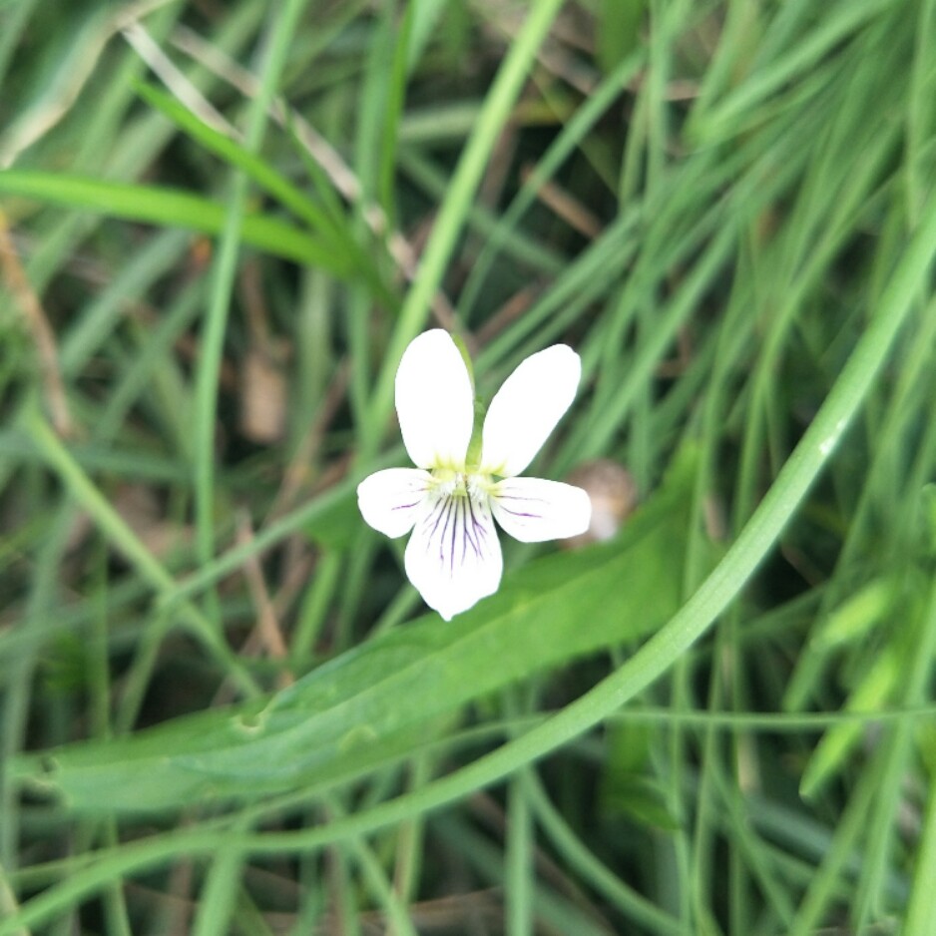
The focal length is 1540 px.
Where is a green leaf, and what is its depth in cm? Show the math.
Pixel: (388, 683)
Endpoints: (74, 807), (678, 563)
Size in pixels = sqrt((678 - 74)**2 + (807 - 563)**2) = 651 px
True size ~ 4.7 cm
Depth = focal length * true size / size in pixels = 1540 * 4.7 / 651 = 11.1 cm
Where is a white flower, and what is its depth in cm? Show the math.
Pixel: (471, 469)
Endpoints: (439, 613), (529, 357)
Size in pixels = sqrt((529 - 439)**2 + (613 - 357)**2) = 271 px
True size ~ 1.7 cm
Depth = focal length * true size / size in pixels = 1540 * 1.7 / 271 = 9.7 cm
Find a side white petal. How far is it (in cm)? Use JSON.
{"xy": [434, 401], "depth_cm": 9.9}
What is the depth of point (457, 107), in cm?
15.0
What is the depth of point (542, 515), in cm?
9.9
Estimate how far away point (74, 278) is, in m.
0.155
